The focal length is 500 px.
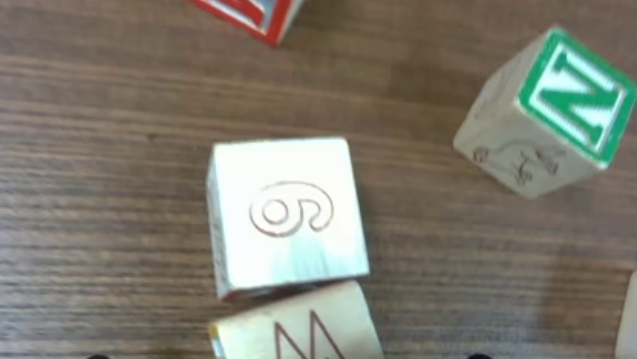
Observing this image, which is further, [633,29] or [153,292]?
[633,29]

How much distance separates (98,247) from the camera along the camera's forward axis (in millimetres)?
121

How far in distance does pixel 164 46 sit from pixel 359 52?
59 millimetres

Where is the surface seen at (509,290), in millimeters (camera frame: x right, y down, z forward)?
(56, 33, 147)

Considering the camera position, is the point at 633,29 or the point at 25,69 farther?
the point at 633,29

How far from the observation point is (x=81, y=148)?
0.418 ft

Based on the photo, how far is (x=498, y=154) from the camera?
0.479ft

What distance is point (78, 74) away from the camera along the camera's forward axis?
13.3 cm

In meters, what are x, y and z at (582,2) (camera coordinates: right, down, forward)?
(0.099, -0.066, 0.194)

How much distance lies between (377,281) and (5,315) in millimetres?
94

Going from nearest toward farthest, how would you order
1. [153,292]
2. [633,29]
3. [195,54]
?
[153,292] < [195,54] < [633,29]

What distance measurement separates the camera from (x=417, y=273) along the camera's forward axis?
0.141 m

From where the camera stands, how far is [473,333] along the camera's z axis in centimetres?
14.0

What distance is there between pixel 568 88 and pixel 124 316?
12.7 centimetres

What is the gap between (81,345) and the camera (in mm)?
113

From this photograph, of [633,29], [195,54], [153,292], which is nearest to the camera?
[153,292]

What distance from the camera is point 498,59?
173mm

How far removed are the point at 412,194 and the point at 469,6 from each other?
0.244 ft

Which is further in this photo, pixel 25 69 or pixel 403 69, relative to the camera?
pixel 403 69

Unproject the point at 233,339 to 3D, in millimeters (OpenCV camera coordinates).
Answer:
(-16, 31, 94)

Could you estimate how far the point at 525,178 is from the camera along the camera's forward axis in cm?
14.7

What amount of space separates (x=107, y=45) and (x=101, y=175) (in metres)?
0.038

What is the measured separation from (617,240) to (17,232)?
6.96 inches
